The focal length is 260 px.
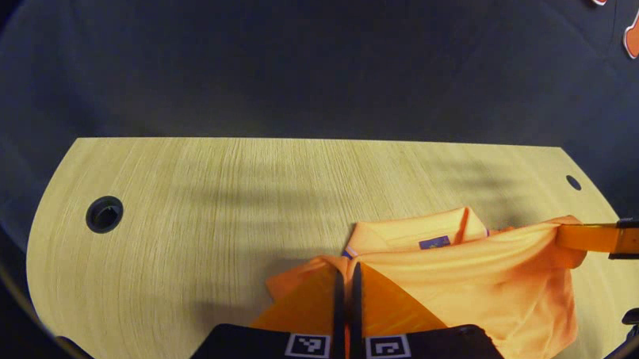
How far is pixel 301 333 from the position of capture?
0.078m

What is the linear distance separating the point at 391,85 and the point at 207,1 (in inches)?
9.25

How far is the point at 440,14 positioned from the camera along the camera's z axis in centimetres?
19.0

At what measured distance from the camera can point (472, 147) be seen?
395 mm

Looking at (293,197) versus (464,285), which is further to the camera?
(293,197)

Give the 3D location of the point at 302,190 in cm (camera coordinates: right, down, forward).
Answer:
(-2.0, 1.5, 28.8)

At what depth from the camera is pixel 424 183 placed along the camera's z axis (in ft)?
1.046

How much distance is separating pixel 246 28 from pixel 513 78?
0.364 m

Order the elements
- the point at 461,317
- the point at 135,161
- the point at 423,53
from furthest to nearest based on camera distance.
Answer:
the point at 135,161, the point at 423,53, the point at 461,317

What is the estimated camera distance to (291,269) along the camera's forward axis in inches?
8.51

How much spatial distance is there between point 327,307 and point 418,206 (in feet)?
0.739

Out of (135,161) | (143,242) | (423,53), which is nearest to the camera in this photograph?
(143,242)

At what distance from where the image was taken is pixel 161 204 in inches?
9.54

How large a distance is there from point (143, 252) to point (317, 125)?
27.3cm

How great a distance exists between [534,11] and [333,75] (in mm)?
293

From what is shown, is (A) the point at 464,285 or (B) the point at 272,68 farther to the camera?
(B) the point at 272,68

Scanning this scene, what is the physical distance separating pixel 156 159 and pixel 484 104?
0.476m

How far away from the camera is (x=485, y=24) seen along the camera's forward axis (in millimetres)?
192

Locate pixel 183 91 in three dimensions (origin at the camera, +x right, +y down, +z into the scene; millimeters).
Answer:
(-166, -113, 255)

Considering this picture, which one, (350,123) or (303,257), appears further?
(350,123)

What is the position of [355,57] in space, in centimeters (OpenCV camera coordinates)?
(3.6, -14.8, 24.1)

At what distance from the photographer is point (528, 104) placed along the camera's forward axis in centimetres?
30.8

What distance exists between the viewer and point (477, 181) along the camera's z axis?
33.4 centimetres
